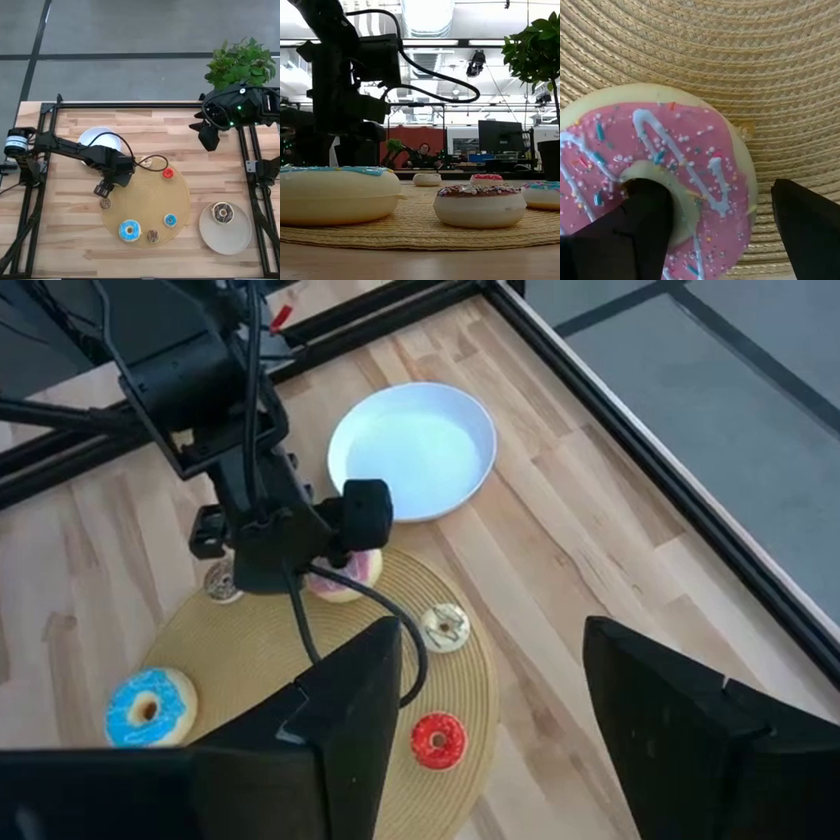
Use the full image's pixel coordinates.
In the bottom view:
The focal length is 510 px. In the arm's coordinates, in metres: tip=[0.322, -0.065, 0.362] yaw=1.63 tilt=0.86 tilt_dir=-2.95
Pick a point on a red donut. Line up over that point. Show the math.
Red donut: at (436, 739)
Spot straight below the gripper: (533, 783)
Gap right in the picture: about -0.083 m
Gap up in the picture: about 0.036 m
Picture right, in the arm's axes = (cos(yaw), sin(yaw)) = (cos(1.63), sin(1.63)) = (-0.059, 0.998)
Picture up, in the arm's axes = (-sin(yaw), cos(yaw)) = (-0.998, -0.059)
Move = gap right * picture right + gap up * picture up = -0.083 * (-0.059, 0.998) + 0.036 * (-0.998, -0.059) = (-0.031, -0.085) m
Goal = tip + move = (0.322, -0.065) + (-0.031, -0.085) = (0.291, -0.150) m
Distance to move = sqrt((-0.031)^2 + (-0.085)^2) = 0.090 m
Already lined up (within 0.02 m)? 0.090 >= 0.02, so no
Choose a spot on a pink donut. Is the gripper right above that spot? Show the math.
Pink donut: at (371, 566)
Spot straight below the gripper: (533, 783)
Gap right in the picture: about -0.146 m
Gap up in the picture: about 0.197 m
Picture right, in the arm's axes = (cos(yaw), sin(yaw)) = (cos(1.63), sin(1.63)) = (-0.059, 0.998)
Picture up, in the arm's axes = (-sin(yaw), cos(yaw)) = (-0.998, -0.059)
Move = gap right * picture right + gap up * picture up = -0.146 * (-0.059, 0.998) + 0.197 * (-0.998, -0.059) = (-0.188, -0.157) m
Goal = tip + move = (0.322, -0.065) + (-0.188, -0.157) = (0.134, -0.222) m
Distance to move = sqrt((-0.188)^2 + (-0.157)^2) = 0.245 m
Lined up (within 0.02 m)? 0.245 >= 0.02, so no
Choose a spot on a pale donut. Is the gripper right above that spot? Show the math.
Pale donut: at (445, 627)
Spot straight below the gripper: (533, 783)
Gap right in the picture: about -0.074 m
Gap up in the picture: about 0.138 m
Picture right, in the arm's axes = (cos(yaw), sin(yaw)) = (cos(1.63), sin(1.63)) = (-0.059, 0.998)
Picture up, in the arm's axes = (-sin(yaw), cos(yaw)) = (-0.998, -0.059)
Move = gap right * picture right + gap up * picture up = -0.074 * (-0.059, 0.998) + 0.138 * (-0.998, -0.059) = (-0.133, -0.082) m
Goal = tip + move = (0.322, -0.065) + (-0.133, -0.082) = (0.189, -0.147) m
Distance to move = sqrt((-0.133)^2 + (-0.082)^2) = 0.156 m
Lined up (within 0.02 m)? 0.156 >= 0.02, so no
